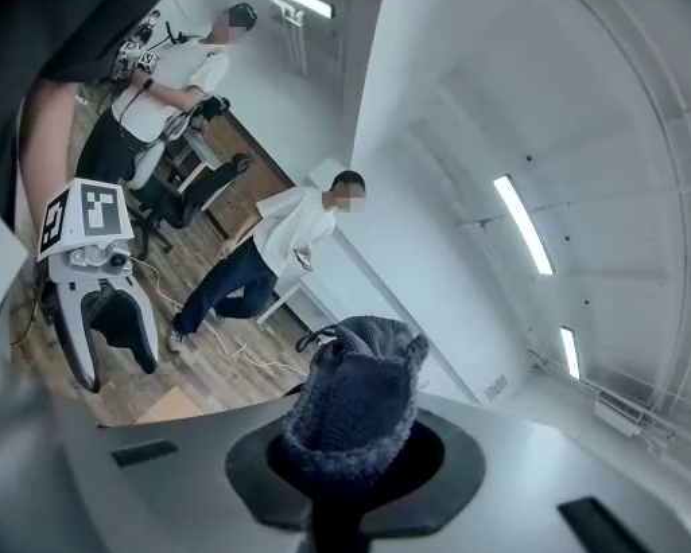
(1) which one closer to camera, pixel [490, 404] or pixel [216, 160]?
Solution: pixel [216, 160]
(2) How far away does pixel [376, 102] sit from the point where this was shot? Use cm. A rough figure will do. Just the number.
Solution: 148
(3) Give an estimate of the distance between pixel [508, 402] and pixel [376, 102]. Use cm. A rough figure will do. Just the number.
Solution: 570
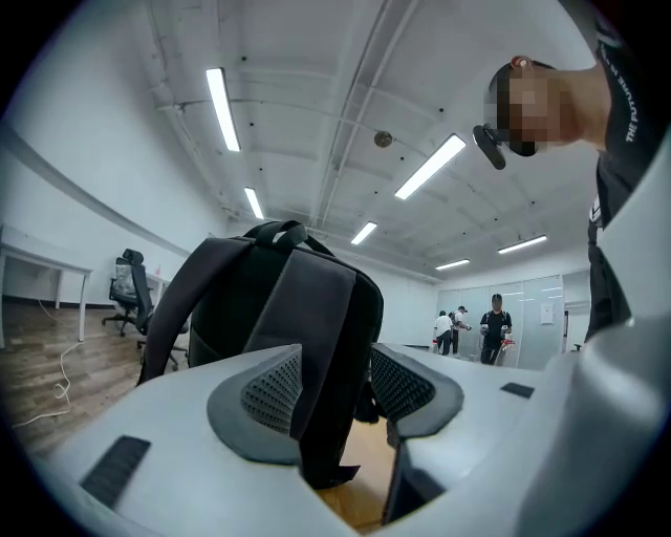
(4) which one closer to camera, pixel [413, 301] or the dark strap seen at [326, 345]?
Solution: dark strap seen at [326, 345]
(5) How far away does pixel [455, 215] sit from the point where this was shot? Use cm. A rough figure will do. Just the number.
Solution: 326
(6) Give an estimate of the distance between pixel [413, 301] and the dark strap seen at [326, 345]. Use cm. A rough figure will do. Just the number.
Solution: 623
